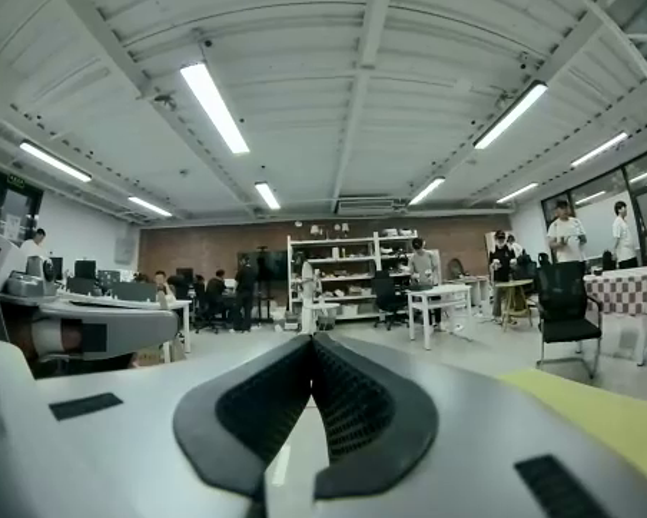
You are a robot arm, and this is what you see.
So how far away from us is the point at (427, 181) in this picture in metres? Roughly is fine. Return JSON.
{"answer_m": 3.9}

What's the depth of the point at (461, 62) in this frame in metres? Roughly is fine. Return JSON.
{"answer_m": 1.3}

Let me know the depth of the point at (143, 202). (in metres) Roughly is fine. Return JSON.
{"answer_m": 3.3}

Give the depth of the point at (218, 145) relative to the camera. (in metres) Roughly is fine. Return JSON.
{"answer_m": 2.4}

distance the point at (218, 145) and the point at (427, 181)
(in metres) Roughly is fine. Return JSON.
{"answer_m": 3.8}

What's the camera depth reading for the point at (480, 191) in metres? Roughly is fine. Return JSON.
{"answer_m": 4.3}

